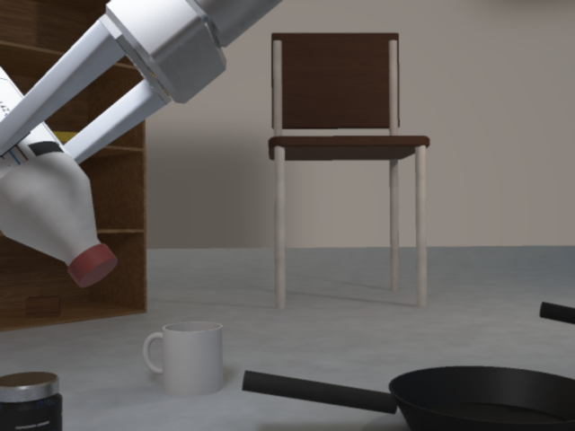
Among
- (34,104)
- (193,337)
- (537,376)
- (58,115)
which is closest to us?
(34,104)

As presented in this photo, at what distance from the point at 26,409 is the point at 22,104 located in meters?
0.30

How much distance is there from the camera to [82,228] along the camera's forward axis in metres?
0.42

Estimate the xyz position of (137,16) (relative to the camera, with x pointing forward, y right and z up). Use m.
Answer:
(0.415, -0.096, 0.128)

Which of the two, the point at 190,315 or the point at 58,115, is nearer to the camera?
the point at 190,315

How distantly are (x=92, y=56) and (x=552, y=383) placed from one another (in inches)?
26.48

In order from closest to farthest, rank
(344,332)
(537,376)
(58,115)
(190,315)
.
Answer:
1. (537,376)
2. (344,332)
3. (190,315)
4. (58,115)

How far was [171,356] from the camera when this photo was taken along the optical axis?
0.89 m

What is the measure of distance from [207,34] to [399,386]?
0.52m

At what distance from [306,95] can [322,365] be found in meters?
1.23

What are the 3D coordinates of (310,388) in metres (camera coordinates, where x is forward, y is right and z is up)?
(0.702, 0.025, -0.189)

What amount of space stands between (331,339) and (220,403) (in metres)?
0.47

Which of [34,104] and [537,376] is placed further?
[537,376]

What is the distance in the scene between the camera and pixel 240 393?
2.917 ft

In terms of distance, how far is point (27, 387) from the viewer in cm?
57.1

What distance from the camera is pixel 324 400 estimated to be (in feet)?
2.31

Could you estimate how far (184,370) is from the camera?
2.880ft

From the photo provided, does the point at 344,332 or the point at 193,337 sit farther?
the point at 344,332

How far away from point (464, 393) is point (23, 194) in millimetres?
627

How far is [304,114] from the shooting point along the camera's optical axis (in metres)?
2.11

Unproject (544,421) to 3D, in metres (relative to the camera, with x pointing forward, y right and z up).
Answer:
(0.747, 0.298, -0.239)

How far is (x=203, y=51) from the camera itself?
43.9 cm

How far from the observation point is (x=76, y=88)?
0.41 metres
